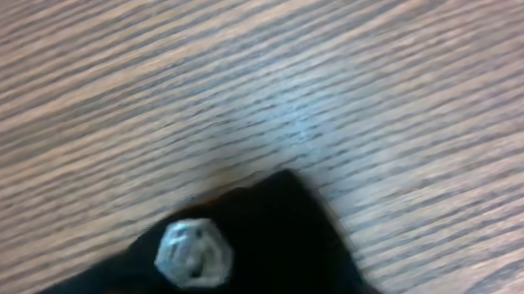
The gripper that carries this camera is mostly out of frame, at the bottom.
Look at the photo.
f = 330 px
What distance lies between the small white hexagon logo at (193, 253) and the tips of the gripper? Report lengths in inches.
0.8
